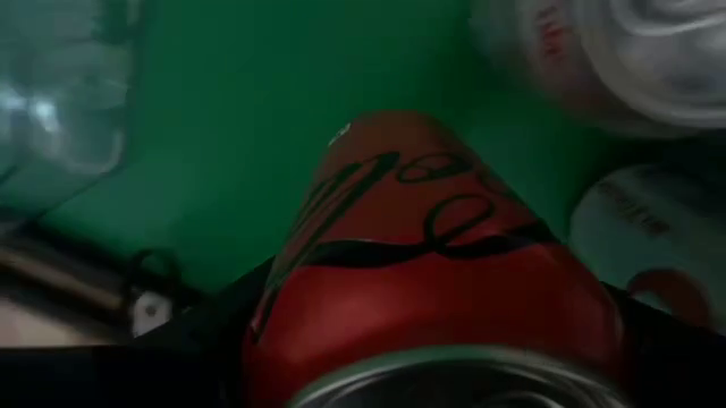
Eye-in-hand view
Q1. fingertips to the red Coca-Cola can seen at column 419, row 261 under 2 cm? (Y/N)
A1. N.

